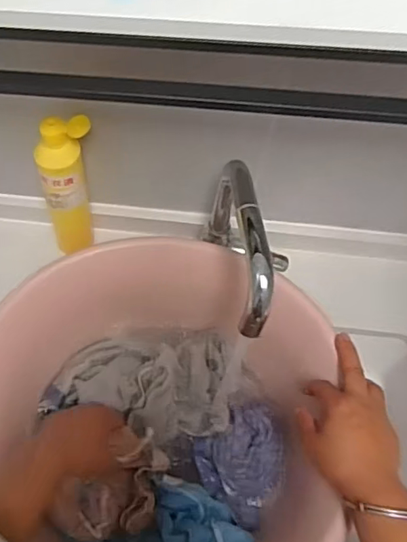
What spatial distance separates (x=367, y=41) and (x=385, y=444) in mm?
338

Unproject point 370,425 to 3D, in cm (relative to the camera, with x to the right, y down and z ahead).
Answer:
(14.7, 14.4, 52.1)

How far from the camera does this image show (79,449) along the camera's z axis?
53.2cm

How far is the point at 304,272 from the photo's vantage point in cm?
76.6

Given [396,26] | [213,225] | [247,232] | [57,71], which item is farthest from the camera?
[213,225]

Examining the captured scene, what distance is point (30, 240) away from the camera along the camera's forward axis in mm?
789

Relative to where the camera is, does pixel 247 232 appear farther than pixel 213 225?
No

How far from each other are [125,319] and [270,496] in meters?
0.289

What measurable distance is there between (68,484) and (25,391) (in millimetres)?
127

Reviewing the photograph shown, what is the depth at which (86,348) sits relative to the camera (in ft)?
2.343

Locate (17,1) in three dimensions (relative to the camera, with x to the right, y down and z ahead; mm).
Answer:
(-147, -211, 411)

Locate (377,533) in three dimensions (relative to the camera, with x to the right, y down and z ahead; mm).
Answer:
(133, 210, 447)

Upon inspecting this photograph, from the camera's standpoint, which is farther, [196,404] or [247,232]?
[196,404]

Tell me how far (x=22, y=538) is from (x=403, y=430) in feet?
1.780

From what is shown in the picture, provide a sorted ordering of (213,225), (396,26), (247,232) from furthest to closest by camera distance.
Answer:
(213,225), (247,232), (396,26)

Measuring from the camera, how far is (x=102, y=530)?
0.585 m

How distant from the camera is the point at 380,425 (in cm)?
52.9

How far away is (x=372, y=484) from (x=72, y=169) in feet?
1.433

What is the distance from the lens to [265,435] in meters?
0.659

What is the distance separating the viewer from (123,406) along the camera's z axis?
66.3 centimetres

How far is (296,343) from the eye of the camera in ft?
2.104

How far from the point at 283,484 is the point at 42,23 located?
0.564m
